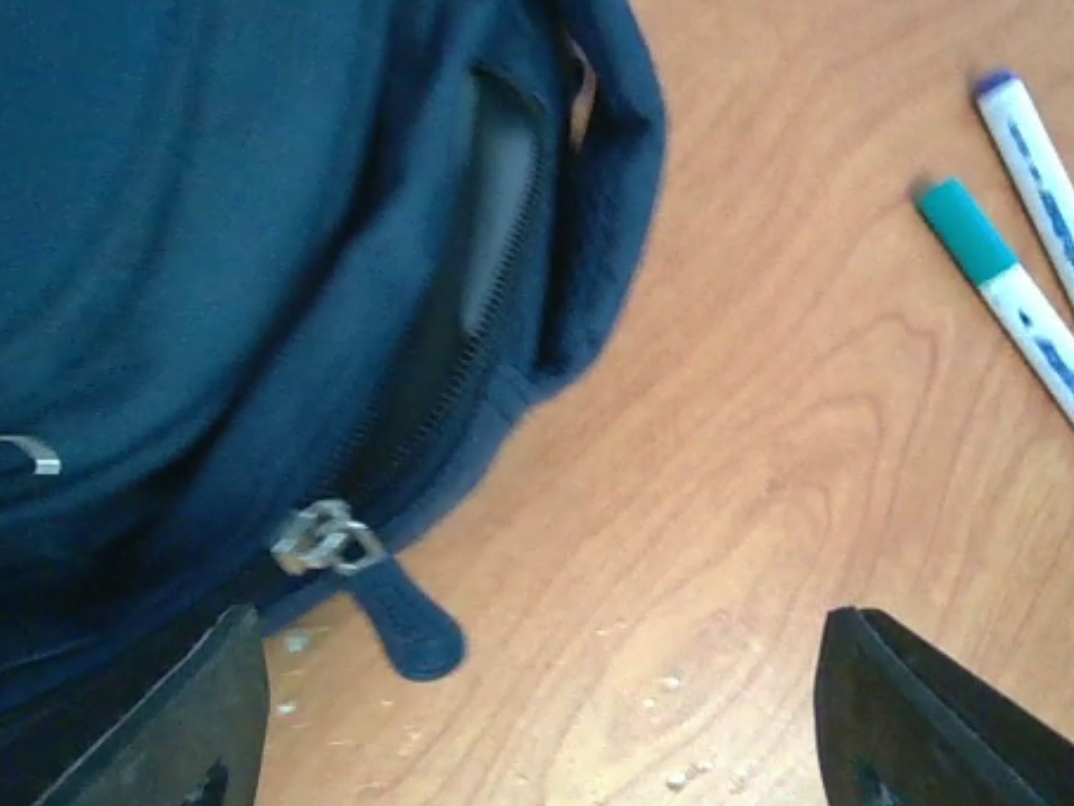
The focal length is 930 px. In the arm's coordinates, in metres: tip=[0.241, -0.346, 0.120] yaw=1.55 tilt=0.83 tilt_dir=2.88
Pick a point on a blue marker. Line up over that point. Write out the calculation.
Blue marker: at (1006, 107)
Where the gripper would land: (412, 673)
Offset right in the picture ≈ 0.165 m
Offset up in the picture ≈ 0.157 m
Picture right, in the arm's axes = (cos(yaw), sin(yaw)) = (cos(1.55), sin(1.55)) = (0.021, 1.000)
Picture up, in the arm's axes = (-sin(yaw), cos(yaw)) = (-1.000, 0.021)
Move = offset right * picture right + offset up * picture up = 0.165 * (0.021, 1.000) + 0.157 * (-1.000, 0.021) = (-0.154, 0.168) m
Target = tip + move = (0.241, -0.346) + (-0.154, 0.168) = (0.087, -0.178) m
Distance to move = sqrt((-0.154)^2 + 0.168^2) = 0.228 m
Lined up before the move (within 0.02 m)? 0.228 >= 0.02, so no
